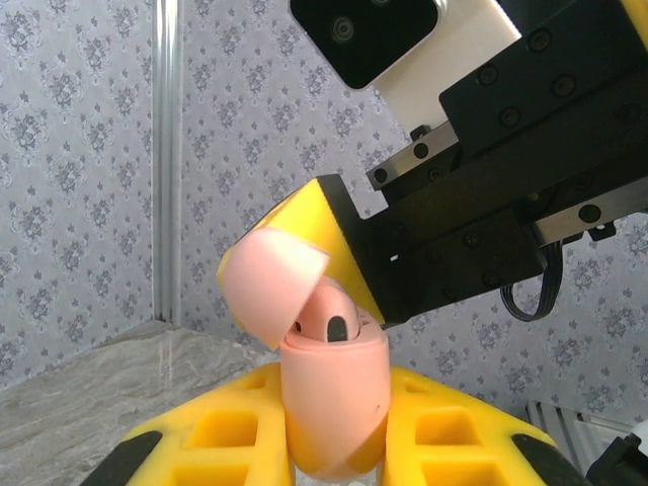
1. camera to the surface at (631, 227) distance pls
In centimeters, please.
56.5cm or so.
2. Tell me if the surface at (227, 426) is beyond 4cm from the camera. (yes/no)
yes
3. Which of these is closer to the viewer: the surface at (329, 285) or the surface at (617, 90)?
Pretty sure it's the surface at (329, 285).
